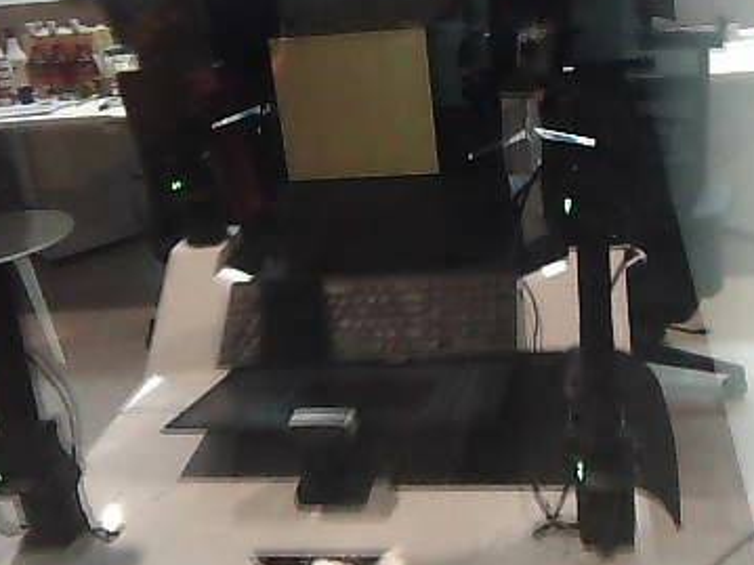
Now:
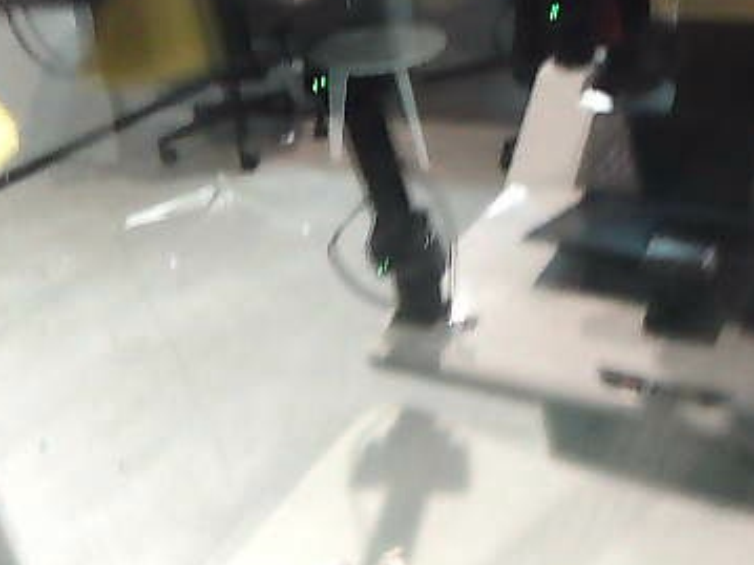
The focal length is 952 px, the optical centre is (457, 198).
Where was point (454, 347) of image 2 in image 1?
[98, 563]
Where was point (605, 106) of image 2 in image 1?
[243, 277]
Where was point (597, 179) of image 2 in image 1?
[240, 354]
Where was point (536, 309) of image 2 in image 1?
[185, 503]
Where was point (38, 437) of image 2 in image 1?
out of view
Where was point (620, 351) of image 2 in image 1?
[276, 531]
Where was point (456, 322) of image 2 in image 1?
[99, 535]
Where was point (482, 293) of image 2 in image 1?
[125, 496]
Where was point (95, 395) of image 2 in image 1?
out of view
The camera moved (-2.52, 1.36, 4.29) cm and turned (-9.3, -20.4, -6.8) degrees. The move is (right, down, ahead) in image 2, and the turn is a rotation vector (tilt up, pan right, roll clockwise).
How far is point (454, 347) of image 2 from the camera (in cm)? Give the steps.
In image 1: (98, 563)
Lens distortion: small
Corrected for the turn = (98, 563) rotated by (9.3, 20.4, 6.8) degrees = (433, 355)
Shift in x = 433 − 454 = -21 px
Pixels from centre = 433 − 457 = -24 px
Depth = (focal length × move right − pixels from centre × move ahead) / shift = (952 × (-2.52) − (-24) × 4.29) / (-21) = (-2399.04 − (-102.96)) / (-21) = -2296.08 / (-21) = 109.3 cm
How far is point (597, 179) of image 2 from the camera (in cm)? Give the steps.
In image 1: (240, 354)
Lens distortion: small
Corrected for the turn = (240, 354) rotated by (9.3, 20.4, 6.8) degrees = (576, 190)
Shift in x = 576 − 597 = -21 px
Pixels from centre = 576 − 457 = 119 px
Depth = (focal length × move right − pixels from centre × move ahead) / shift = (952 × (-2.52) − 119 × 4.29) / (-21) = (-2399.04 − 510.51) / (-21) = -2909.55 / (-21) = 138.6 cm
